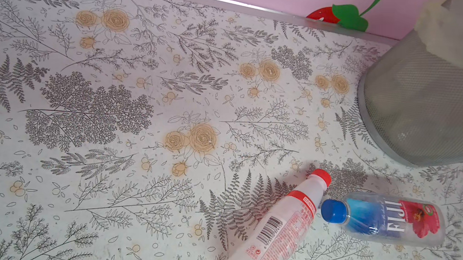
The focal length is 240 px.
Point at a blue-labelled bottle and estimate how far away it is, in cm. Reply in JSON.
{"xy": [383, 219], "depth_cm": 31.5}
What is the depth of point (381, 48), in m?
0.50
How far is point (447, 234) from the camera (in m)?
0.41
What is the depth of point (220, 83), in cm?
38.4
